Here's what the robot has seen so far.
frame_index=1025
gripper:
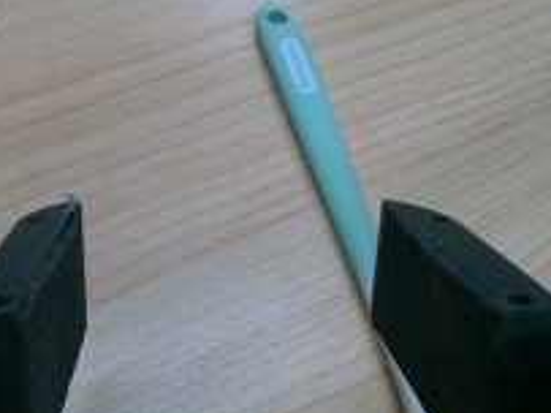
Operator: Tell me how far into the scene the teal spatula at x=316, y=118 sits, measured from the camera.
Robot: 19.0cm, roughly.
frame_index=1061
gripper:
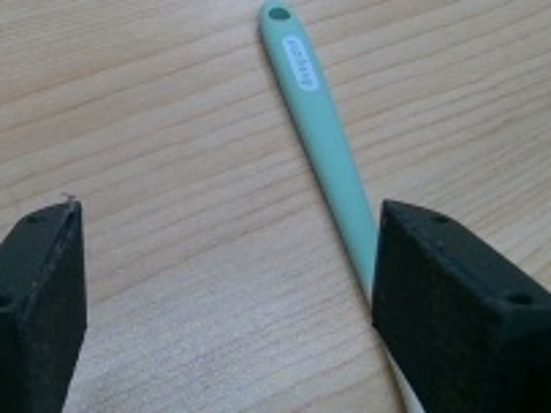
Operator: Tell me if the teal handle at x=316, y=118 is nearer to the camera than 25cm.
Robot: Yes.
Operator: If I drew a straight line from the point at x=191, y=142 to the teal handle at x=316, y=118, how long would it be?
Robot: That's roughly 4.0cm.
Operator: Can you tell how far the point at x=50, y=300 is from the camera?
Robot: Approximately 7.9cm.
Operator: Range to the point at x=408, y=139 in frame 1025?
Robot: About 20.1cm from the camera.
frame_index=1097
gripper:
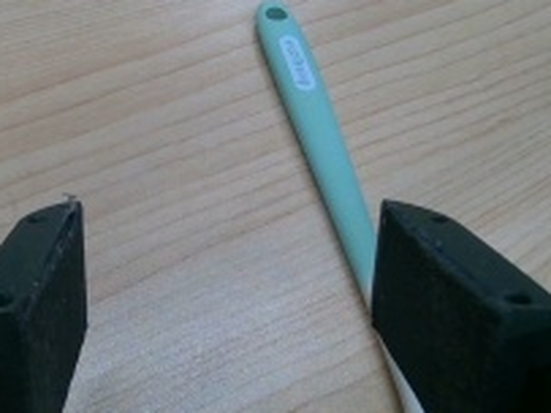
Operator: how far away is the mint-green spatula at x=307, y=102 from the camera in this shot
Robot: About 19.1cm.
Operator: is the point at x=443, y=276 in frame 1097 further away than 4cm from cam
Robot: Yes.
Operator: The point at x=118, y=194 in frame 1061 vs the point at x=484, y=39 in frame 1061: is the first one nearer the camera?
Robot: Yes.
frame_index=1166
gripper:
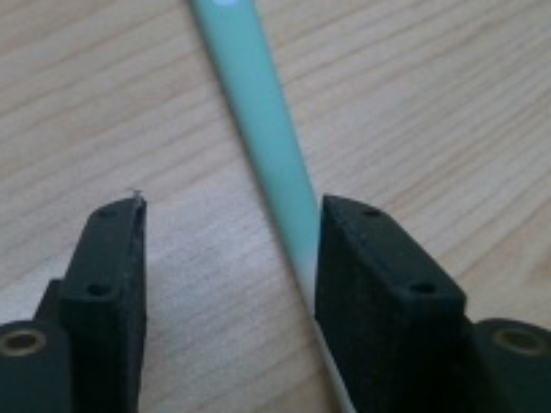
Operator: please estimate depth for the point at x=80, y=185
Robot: I'd estimate 12.9cm.
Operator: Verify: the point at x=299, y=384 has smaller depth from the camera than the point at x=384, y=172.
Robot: Yes.
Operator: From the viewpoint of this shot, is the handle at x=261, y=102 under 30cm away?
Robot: Yes.
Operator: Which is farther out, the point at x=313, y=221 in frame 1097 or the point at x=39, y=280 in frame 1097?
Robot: The point at x=313, y=221 in frame 1097 is more distant.
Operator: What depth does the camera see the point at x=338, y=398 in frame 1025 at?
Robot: I'd say 15.3cm.
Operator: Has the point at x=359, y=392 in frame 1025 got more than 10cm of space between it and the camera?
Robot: Yes.
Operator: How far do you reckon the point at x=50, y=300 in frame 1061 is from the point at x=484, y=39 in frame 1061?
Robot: Around 19.9cm.
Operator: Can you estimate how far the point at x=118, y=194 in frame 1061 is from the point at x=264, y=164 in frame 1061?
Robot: It comes to 4.6cm.
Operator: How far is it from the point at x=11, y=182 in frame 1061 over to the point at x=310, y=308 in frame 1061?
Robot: Estimated: 9.3cm.
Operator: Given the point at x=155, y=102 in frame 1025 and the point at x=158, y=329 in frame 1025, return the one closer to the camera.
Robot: Closer: the point at x=158, y=329 in frame 1025
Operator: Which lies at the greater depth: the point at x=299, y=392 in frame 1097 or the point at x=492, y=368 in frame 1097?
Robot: The more distant is the point at x=299, y=392 in frame 1097.
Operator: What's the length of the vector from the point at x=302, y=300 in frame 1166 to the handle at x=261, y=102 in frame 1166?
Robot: Around 4.6cm.
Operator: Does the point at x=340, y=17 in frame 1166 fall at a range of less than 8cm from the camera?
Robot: No.
